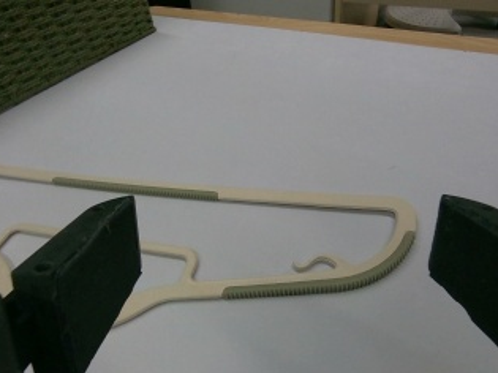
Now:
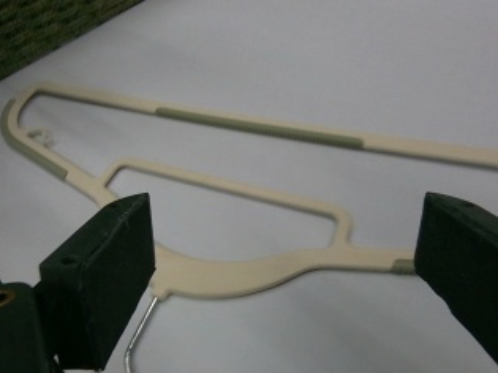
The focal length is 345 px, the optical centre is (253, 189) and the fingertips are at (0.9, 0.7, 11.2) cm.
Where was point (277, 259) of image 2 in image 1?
[133, 298]
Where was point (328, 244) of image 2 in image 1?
[176, 280]
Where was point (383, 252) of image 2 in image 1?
[218, 282]
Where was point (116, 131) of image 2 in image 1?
[13, 201]
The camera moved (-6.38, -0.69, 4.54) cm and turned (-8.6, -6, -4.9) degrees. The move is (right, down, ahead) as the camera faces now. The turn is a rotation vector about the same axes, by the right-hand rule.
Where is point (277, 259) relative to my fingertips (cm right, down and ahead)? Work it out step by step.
Same point in image 1: (133, 298)
Lens distortion: small
With the camera's turn undone = (133, 298) rotated by (8.6, 6, 4.9) degrees = (169, 232)
Disparity in x = 169 - 277 = -108 px
Pixels from centre = 169 - 253 = -84 px
Depth = (focal length * move right - pixels from centre * move ahead) / disparity = (345 * (-6.38) - (-84) * 4.54) / (-108) = (-2201.1 - (-381.36)) / (-108) = -1819.74 / (-108) = 16.8 cm
Right of the camera = (x - centre x) * depth / focal length = (277 - 253) * 16.8 / 345 = 1.2 cm
Down from the camera = (y - centre y) * depth / focal length = (259 - 189) * 16.8 / 345 = 3.4 cm
From the fingertips = (right, down, depth) - fingertips = (1.2, 3.4, 16.8) - (0.9, 0.7, 11.2) = (0.3, 2.7, 5.6) cm
Would closing now pinch that exact spot? no
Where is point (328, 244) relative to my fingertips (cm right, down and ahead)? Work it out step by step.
Same point in image 1: (176, 280)
Lens distortion: small
With the camera's turn undone = (176, 280) rotated by (8.6, 6, 4.9) degrees = (210, 220)
Disparity in x = 210 - 328 = -118 px
Pixels from centre = 210 - 253 = -43 px
Depth = (focal length * move right - pixels from centre * move ahead) / disparity = (345 * (-6.38) - (-43) * 4.54) / (-118) = (-2201.1 - (-195.22)) / (-118) = -2005.88 / (-118) = 17.0 cm
Right of the camera = (x - centre x) * depth / focal length = (328 - 253) * 17.0 / 345 = 3.7 cm
Down from the camera = (y - centre y) * depth / focal length = (244 - 189) * 17.0 / 345 = 2.7 cm
From the fingertips = (right, down, depth) - fingertips = (3.7, 2.7, 17.0) - (0.9, 0.7, 11.2) = (2.8, 2.0, 5.8) cm
Would closing now pinch that exact spot? no
